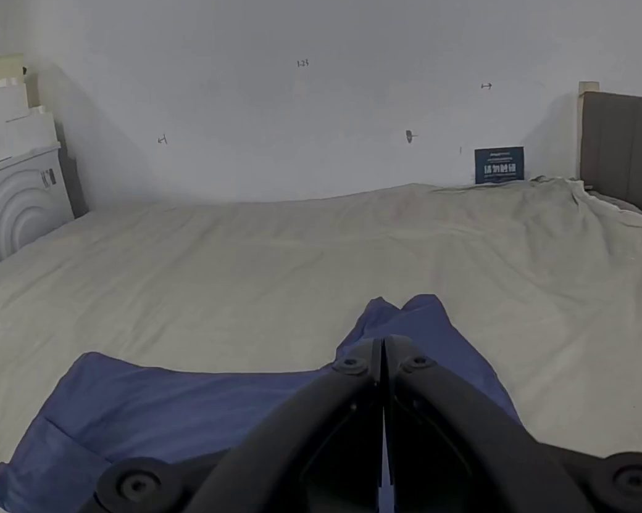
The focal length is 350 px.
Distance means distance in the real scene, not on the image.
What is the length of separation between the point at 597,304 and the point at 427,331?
0.889 ft

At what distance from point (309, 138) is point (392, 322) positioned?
833mm

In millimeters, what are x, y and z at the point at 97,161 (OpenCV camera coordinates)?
(-1085, -385, 1440)

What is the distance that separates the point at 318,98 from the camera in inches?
42.79

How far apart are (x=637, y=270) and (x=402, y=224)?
0.544 metres

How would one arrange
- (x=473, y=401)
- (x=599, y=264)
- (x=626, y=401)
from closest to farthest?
1. (x=473, y=401)
2. (x=626, y=401)
3. (x=599, y=264)

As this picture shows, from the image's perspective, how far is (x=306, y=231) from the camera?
2.968 ft

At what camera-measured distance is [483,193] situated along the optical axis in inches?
36.83

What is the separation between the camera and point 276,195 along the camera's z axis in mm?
1281

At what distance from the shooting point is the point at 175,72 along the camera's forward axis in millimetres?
1158

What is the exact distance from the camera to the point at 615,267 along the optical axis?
0.468 m

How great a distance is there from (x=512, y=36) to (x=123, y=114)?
1.542 meters

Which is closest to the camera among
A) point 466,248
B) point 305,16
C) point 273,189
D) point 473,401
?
point 473,401

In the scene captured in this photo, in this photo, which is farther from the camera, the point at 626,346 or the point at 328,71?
the point at 328,71

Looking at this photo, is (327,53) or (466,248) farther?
(327,53)

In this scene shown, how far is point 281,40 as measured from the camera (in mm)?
1021

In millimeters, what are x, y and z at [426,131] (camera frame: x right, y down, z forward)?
(341, -405, 1053)

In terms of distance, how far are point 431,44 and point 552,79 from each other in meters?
0.430

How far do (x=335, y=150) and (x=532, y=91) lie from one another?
70.3 centimetres

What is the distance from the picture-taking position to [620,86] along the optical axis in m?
0.791

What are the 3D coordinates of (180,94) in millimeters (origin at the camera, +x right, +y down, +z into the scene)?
(-564, -585, 1193)

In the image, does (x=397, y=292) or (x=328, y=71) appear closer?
(x=397, y=292)

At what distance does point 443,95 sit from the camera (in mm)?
985
